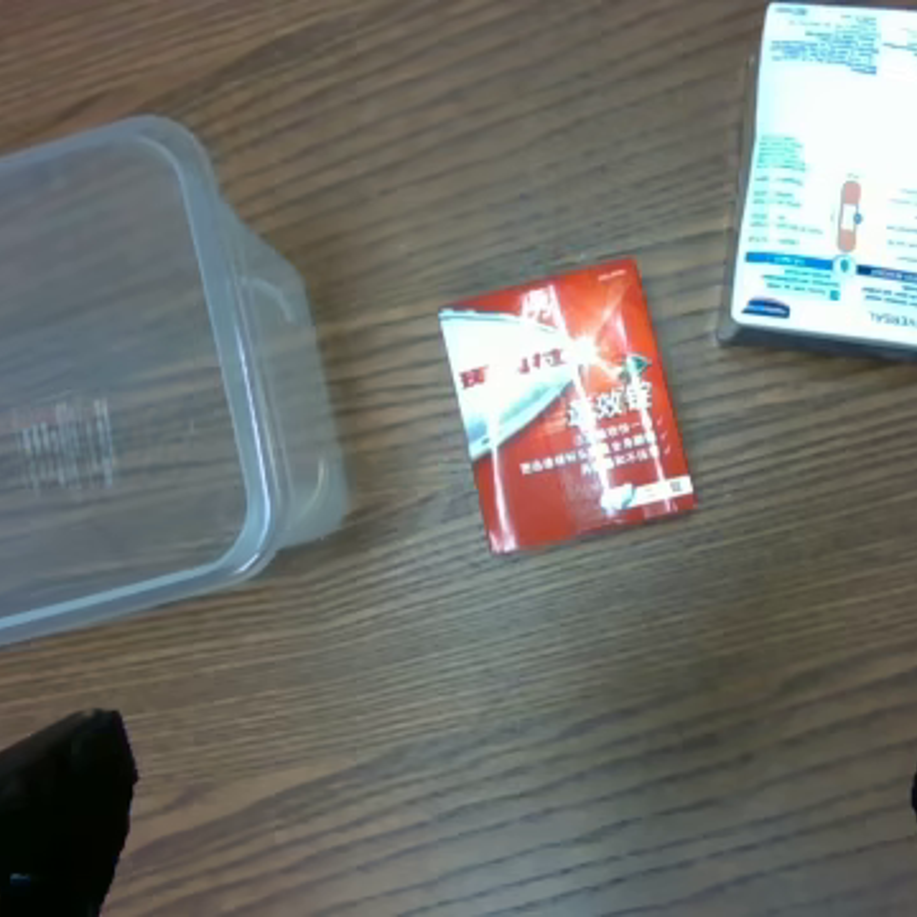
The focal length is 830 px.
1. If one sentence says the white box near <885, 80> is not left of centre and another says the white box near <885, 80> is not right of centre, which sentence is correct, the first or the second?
the first
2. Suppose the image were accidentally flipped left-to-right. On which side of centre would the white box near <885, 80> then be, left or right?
left
